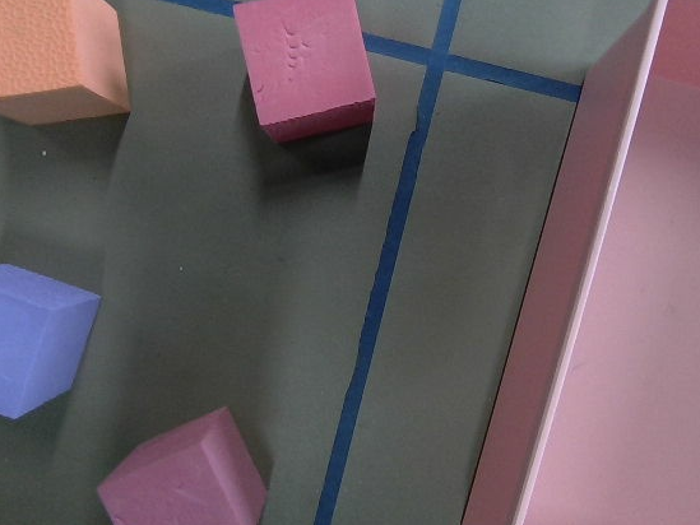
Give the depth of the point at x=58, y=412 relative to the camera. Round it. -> 36 cm
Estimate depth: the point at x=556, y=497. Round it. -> 36 cm
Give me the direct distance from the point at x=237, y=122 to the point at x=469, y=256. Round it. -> 16 cm
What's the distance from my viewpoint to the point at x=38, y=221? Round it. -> 36 cm
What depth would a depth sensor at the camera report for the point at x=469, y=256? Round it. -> 35 cm
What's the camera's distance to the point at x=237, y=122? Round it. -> 35 cm
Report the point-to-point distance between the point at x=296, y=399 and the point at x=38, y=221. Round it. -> 19 cm
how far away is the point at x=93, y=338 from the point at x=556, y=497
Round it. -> 30 cm
